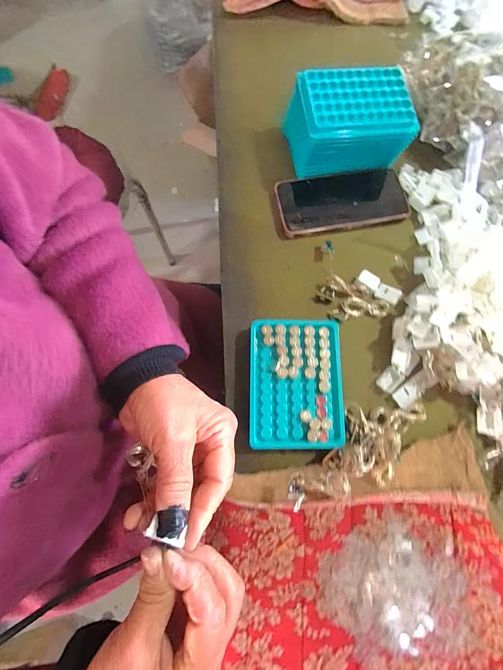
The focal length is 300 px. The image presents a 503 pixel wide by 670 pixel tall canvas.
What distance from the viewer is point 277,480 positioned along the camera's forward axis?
29.3 cm

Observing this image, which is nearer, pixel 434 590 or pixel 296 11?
pixel 434 590

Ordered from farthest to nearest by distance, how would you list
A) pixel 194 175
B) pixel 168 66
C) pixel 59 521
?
pixel 168 66 > pixel 194 175 > pixel 59 521

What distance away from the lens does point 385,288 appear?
0.348 meters

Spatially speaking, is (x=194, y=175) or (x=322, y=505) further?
(x=194, y=175)

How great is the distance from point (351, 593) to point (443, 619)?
0.293ft

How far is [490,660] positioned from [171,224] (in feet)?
4.288

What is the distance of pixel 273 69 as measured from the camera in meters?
0.454

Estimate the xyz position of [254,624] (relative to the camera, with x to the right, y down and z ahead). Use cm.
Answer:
(0.4, 26.1, 26.3)

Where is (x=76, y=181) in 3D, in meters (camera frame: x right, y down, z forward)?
(-0.151, -0.133, 0.271)

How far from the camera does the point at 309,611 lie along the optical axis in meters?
0.265

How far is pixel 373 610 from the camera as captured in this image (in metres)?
0.262

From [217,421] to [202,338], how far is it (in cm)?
29.9

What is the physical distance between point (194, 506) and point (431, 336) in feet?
0.912

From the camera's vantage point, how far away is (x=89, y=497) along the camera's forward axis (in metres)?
0.280

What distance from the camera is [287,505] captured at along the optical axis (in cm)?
28.2

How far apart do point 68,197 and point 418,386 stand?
38.7cm

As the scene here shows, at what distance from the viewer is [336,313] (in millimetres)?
323

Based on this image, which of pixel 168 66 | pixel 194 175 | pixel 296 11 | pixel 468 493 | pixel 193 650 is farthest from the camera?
pixel 168 66

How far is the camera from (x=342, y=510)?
0.281 meters

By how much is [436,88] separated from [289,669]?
0.649 m

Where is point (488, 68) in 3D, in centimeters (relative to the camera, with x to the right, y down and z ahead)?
(29.0, -32.4, 34.7)

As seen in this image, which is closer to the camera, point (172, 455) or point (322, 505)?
point (172, 455)
